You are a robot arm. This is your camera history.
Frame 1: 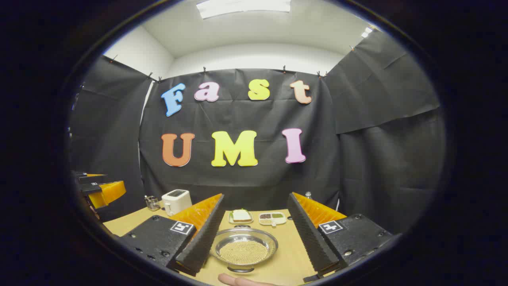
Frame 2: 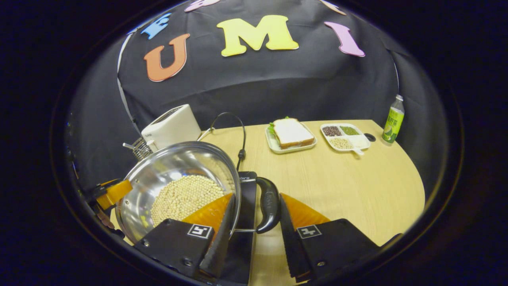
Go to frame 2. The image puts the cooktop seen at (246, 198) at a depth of 194 mm.
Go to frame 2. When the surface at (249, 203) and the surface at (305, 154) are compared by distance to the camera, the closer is the surface at (249, 203).
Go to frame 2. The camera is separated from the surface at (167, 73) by 425 mm.
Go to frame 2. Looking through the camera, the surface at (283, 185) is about 262 mm away.
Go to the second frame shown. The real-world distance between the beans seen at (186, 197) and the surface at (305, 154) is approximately 305 mm.
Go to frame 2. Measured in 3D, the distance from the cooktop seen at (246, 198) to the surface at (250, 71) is 551 mm.
